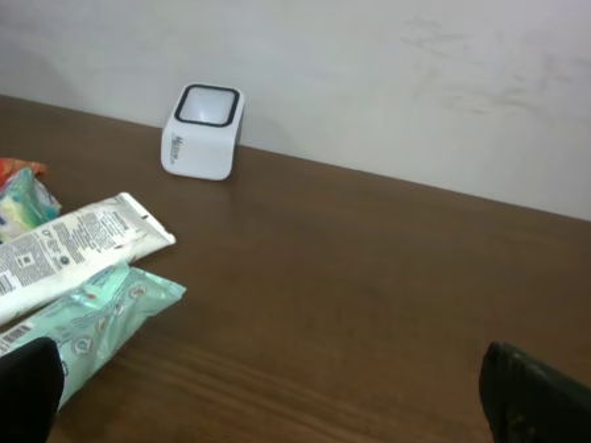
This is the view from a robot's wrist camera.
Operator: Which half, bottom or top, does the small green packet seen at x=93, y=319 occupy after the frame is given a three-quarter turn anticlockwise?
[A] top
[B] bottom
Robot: [A]
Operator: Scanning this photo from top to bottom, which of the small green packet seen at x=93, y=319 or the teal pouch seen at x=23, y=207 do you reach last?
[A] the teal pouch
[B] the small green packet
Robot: [B]
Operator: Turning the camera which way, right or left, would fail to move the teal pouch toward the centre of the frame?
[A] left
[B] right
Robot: [B]
